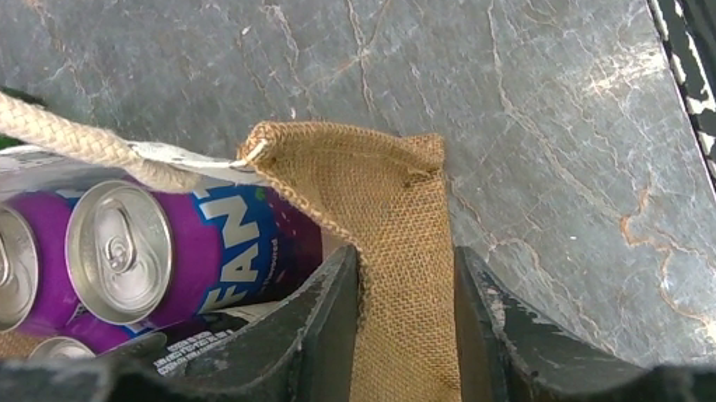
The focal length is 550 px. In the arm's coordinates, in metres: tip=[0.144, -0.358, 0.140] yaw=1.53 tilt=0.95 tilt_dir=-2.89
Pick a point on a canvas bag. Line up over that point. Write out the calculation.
Canvas bag: pixel (372, 186)
Where the gripper would land: (506, 226)
Error right in the image ≈ -0.039 m
Error up in the image ≈ 0.019 m
Image right, in the arm's axes = (cos(yaw), sin(yaw)) = (cos(1.53), sin(1.53)) = (0.041, 0.999)
Image up, in the arm's axes = (-sin(yaw), cos(yaw)) = (-0.999, 0.041)
Move = error right × image right + error up × image up = -0.039 × (0.041, 0.999) + 0.019 × (-0.999, 0.041) = (-0.021, -0.038) m
Goal = tip + move = (0.144, -0.358) + (-0.021, -0.038) = (0.123, -0.396) m
Length of the move = √((-0.021)² + (-0.038)²) = 0.043 m
Already lined up (within 0.02 m)? 0.043 ≥ 0.02, so no
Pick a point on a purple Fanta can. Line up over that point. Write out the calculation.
Purple Fanta can: pixel (14, 285)
Where the gripper would land: (506, 226)
Error right in the image ≈ -0.179 m
Error up in the image ≈ -0.019 m
Image right, in the arm's axes = (cos(yaw), sin(yaw)) = (cos(1.53), sin(1.53)) = (0.041, 0.999)
Image up, in the arm's axes = (-sin(yaw), cos(yaw)) = (-0.999, 0.041)
Move = error right × image right + error up × image up = -0.179 × (0.041, 0.999) + (-0.019) × (-0.999, 0.041) = (0.012, -0.180) m
Goal = tip + move = (0.144, -0.358) + (0.012, -0.180) = (0.156, -0.538) m
Length of the move = √(0.012² + (-0.180)²) = 0.180 m
Already lined up (within 0.02 m)? 0.180 ≥ 0.02, so no
